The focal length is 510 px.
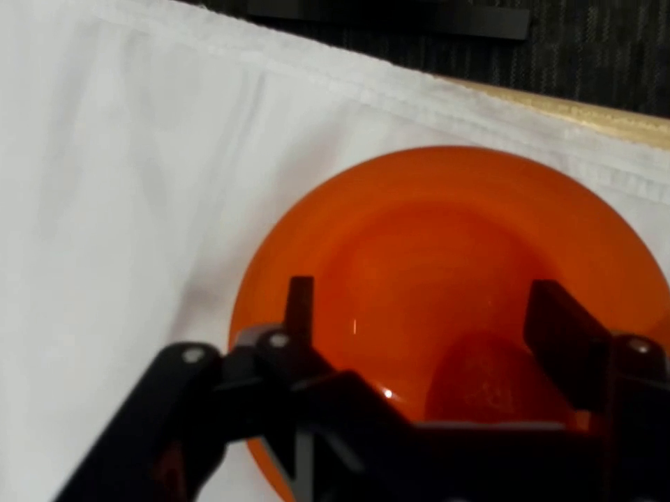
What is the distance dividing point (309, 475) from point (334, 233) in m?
0.081

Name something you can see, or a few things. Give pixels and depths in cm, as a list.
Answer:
- white cloth (25, 245): 20.4 cm
- orange bowl (450, 259): 16.6 cm

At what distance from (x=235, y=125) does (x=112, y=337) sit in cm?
9.6

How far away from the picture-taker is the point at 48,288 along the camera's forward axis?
204 mm

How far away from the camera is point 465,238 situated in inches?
6.45

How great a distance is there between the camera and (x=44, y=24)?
195mm

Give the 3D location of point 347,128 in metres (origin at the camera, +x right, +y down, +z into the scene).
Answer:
(0.005, -0.043, 0.181)

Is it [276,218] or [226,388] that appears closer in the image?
[226,388]

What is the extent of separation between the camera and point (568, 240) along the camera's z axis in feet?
0.507

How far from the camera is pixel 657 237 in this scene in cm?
17.0

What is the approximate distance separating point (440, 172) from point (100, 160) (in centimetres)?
12.8

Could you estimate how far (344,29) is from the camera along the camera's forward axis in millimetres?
1140

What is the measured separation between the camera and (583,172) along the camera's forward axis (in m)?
0.170

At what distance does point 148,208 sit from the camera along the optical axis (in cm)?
19.4

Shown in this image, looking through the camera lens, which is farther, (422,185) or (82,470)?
(422,185)

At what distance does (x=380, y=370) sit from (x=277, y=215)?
0.217 feet

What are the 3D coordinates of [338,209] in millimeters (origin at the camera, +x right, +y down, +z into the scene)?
(1, -13, 163)

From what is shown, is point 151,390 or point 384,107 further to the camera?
point 384,107
